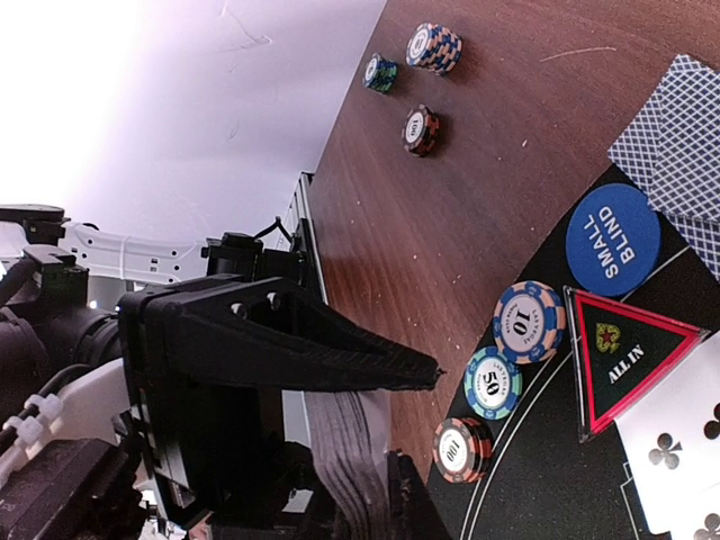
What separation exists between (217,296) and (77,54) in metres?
0.60

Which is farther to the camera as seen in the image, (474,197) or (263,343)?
(474,197)

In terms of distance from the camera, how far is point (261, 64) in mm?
514

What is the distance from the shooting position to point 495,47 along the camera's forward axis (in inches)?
8.96

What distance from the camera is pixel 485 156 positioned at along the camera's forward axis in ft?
0.76

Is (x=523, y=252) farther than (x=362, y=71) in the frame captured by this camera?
No

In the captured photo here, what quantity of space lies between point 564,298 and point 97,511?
0.631 ft

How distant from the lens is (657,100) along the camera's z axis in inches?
4.71

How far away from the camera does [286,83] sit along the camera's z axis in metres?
0.55

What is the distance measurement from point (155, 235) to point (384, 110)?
55.9cm

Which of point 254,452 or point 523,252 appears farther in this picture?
point 523,252

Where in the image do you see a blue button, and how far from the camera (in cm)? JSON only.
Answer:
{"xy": [613, 240], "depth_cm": 13.8}

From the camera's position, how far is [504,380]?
18.1 centimetres

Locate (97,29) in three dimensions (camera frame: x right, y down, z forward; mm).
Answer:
(-401, -354, 396)

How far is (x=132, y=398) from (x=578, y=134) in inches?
8.99

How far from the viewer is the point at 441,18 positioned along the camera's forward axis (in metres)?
0.30

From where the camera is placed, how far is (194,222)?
0.70 meters

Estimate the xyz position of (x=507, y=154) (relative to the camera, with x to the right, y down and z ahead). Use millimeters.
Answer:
(86, -67, 213)
